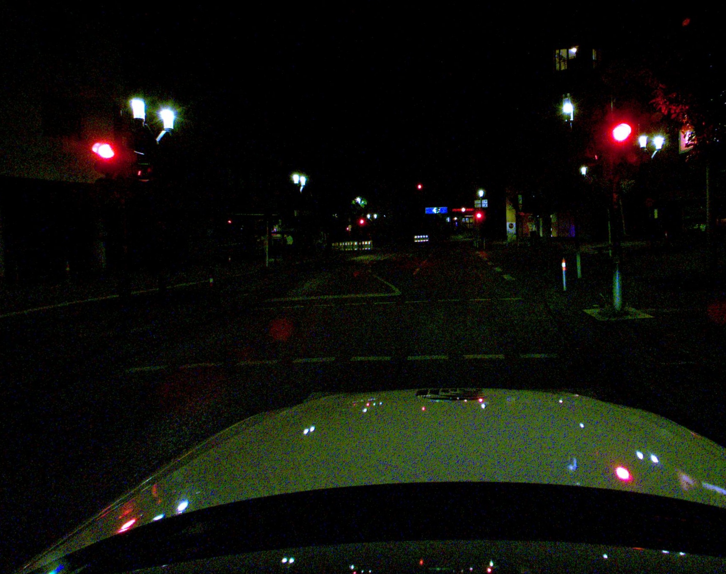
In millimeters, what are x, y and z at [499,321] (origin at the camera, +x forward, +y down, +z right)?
(6752, 604, 2330)

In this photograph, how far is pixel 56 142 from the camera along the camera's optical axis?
1639 centimetres

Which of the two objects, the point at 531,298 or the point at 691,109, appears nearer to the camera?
the point at 691,109

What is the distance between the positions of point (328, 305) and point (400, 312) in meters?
2.10

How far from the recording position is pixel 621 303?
6461 mm

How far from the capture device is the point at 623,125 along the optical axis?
18.5 feet

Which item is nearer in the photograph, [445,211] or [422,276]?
[422,276]

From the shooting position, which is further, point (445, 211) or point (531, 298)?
point (445, 211)

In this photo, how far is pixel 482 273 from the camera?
14316 millimetres

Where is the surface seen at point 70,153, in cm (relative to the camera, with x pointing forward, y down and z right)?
(1688, -488, -1036)

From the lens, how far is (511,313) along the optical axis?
730 centimetres

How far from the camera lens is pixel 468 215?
6055 cm

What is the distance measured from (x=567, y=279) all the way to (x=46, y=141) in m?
17.9

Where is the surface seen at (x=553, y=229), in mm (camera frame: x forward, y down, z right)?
(42186, -6019, 21178)

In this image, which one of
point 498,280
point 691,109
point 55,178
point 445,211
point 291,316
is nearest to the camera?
point 691,109

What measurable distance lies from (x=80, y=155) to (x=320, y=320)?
14.4 meters

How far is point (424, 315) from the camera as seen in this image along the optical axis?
758 centimetres

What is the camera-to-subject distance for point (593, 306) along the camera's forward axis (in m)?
7.08

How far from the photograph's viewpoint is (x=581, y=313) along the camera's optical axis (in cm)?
667

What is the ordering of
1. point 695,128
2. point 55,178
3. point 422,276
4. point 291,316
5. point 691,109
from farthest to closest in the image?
point 55,178 → point 422,276 → point 291,316 → point 695,128 → point 691,109

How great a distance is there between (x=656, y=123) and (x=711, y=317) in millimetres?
3068

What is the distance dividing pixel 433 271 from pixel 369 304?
284 inches

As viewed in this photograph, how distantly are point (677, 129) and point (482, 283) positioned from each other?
7.18 meters
